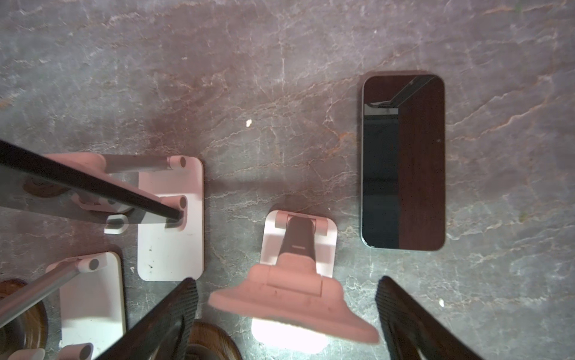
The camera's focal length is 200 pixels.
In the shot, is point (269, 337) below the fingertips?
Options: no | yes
yes
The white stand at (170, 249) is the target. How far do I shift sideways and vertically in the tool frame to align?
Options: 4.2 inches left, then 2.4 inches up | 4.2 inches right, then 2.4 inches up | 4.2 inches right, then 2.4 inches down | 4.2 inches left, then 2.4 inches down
4.2 inches left, then 2.4 inches down
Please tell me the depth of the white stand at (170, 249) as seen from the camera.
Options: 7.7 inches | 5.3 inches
7.7 inches
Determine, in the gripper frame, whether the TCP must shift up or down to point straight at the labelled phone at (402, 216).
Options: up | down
down
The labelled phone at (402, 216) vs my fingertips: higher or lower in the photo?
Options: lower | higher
higher
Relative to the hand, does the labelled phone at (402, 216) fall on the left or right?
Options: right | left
right
